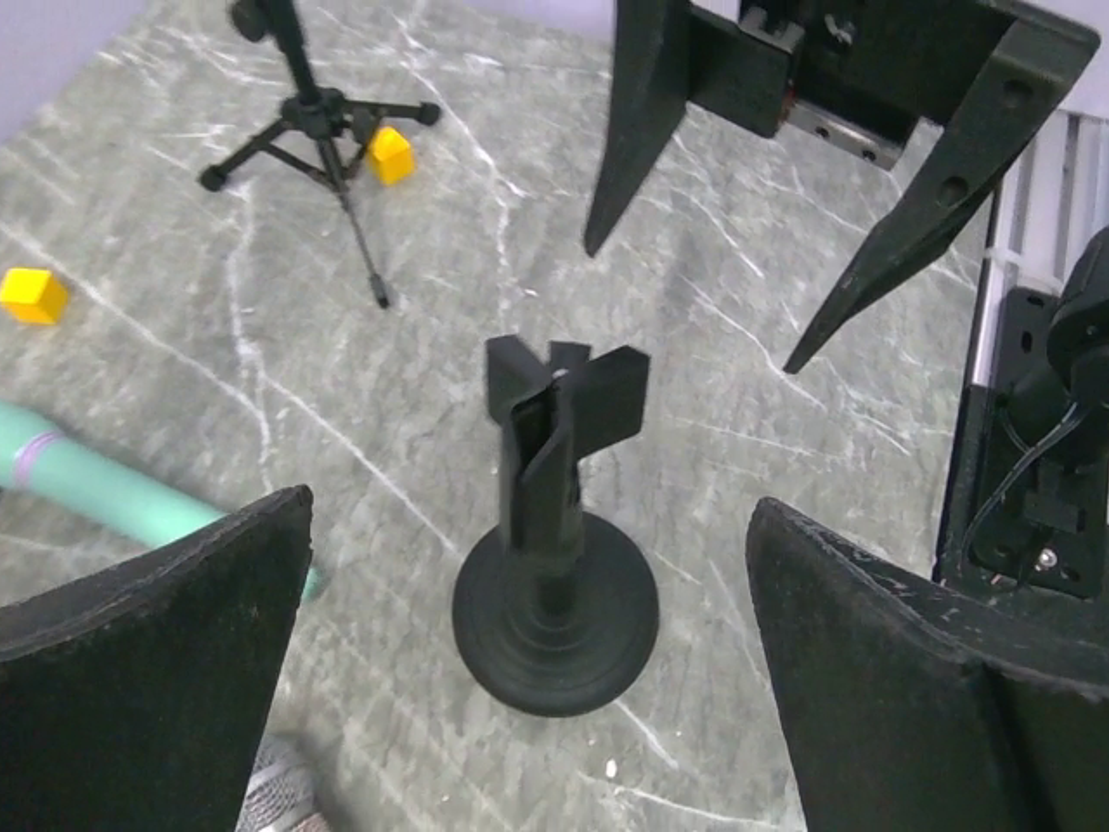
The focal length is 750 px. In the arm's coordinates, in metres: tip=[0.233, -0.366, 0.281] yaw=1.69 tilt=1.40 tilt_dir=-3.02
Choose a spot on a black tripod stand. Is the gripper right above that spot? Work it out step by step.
Black tripod stand: at (323, 113)
Going straight down, the gripper lands at: (547, 710)
Error right in the picture ≈ -0.143 m
Error up in the picture ≈ 0.330 m
Picture right, in the arm's axes = (cos(yaw), sin(yaw)) = (cos(1.69), sin(1.69)) = (-0.119, 0.993)
Picture up, in the arm's axes = (-sin(yaw), cos(yaw)) = (-0.993, -0.119)
Move = error right * picture right + error up * picture up = -0.143 * (-0.119, 0.993) + 0.330 * (-0.993, -0.119) = (-0.311, -0.181) m
Goal = tip + move = (0.233, -0.366) + (-0.311, -0.181) = (-0.078, -0.547) m
Distance to move = sqrt((-0.311)^2 + (-0.181)^2) = 0.360 m
Lined up (within 0.02 m)? 0.360 >= 0.02, so no
